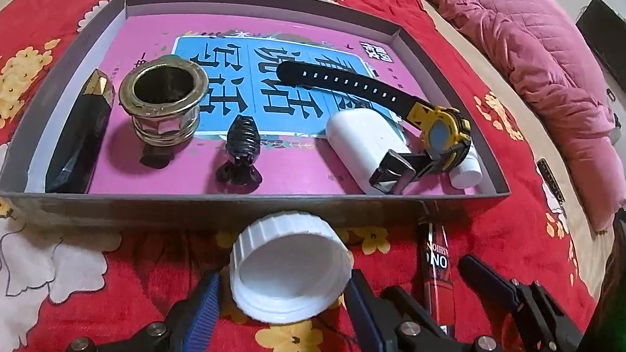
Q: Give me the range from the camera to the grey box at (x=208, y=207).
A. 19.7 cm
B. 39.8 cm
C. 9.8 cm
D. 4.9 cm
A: C
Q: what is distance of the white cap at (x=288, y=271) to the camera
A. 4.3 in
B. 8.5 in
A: A
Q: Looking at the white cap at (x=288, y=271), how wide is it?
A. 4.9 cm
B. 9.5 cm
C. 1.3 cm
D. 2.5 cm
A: A
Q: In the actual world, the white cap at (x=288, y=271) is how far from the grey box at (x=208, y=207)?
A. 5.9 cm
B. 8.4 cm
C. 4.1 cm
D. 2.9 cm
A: C
